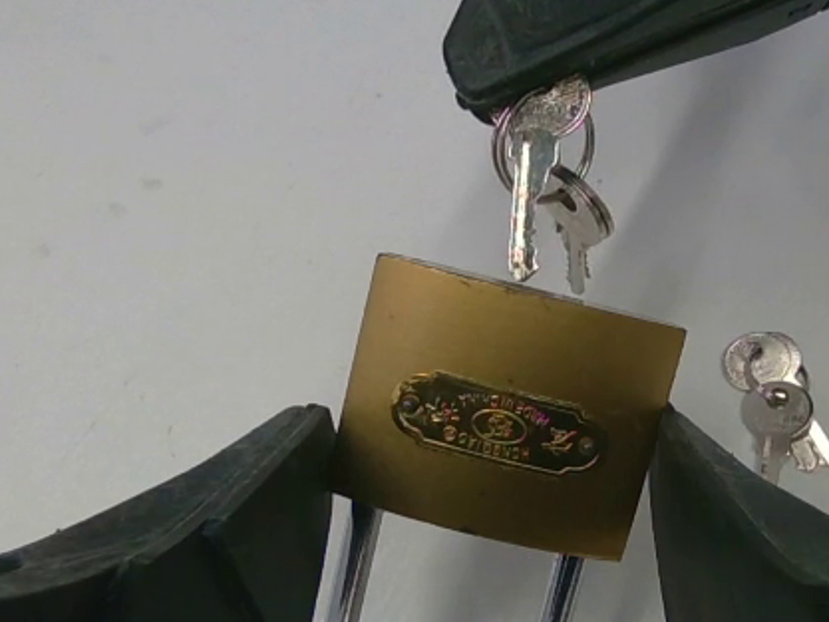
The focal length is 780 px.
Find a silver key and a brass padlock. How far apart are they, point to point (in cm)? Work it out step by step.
Silver key: at (543, 116), depth: about 14.8 cm
Brass padlock: at (503, 404), depth: about 13.8 cm
Gap in the image plane: about 5.4 cm
Depth gap = 14.8 - 13.8 = 1.0 cm
Total distance = sqrt(gap in the image plane^2 + depth gap^2) = sqrt(5.4^2 + 1.0^2) = 5.5 cm
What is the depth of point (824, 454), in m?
0.219
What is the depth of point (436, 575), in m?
0.218
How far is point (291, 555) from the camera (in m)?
0.120
